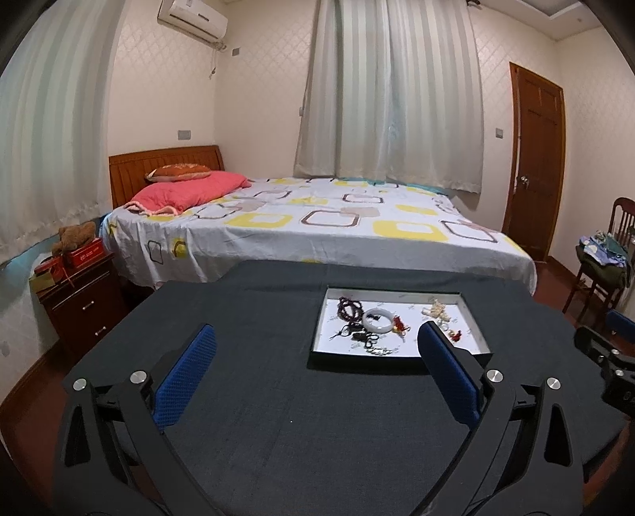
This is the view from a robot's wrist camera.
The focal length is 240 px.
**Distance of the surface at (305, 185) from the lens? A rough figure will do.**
The surface at (305, 185) sits about 180 centimetres away.

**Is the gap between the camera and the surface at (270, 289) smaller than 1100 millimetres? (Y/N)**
Y

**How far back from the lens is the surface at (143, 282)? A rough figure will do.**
Roughly 99 centimetres.

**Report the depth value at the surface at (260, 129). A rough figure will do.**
That's 205 centimetres.

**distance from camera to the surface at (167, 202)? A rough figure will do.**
It's 112 centimetres away.

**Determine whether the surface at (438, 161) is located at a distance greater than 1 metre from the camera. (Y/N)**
Y

